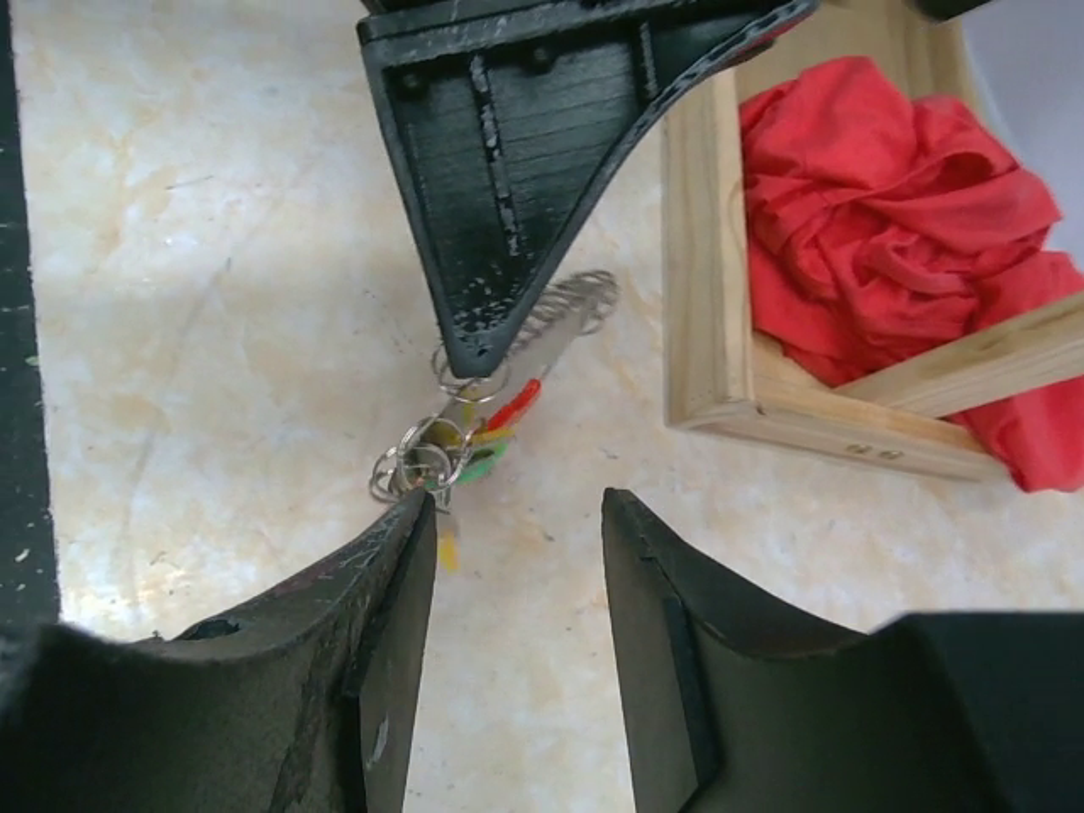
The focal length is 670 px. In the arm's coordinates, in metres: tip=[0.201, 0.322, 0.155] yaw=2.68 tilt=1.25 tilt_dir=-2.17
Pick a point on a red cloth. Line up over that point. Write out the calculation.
Red cloth: at (898, 224)
Spot straight below the gripper: (390, 570)
Error right in the image ≈ 0.242 m
Error up in the image ≈ 0.186 m
Image right, in the arm's axes = (cos(yaw), sin(yaw)) = (cos(2.68), sin(2.68)) = (-0.895, 0.445)
Image up, in the arm's axes = (-sin(yaw), cos(yaw)) = (-0.445, -0.895)
Move = error right * image right + error up * image up = 0.242 * (-0.895, 0.445) + 0.186 * (-0.445, -0.895) = (-0.299, -0.059) m
Goal = tip + move = (0.201, 0.322) + (-0.299, -0.059) = (-0.098, 0.263) m
Length of the move = sqrt((-0.299)^2 + (-0.059)^2) = 0.305 m
Lined up to begin with (within 0.02 m)? 0.305 >= 0.02, so no
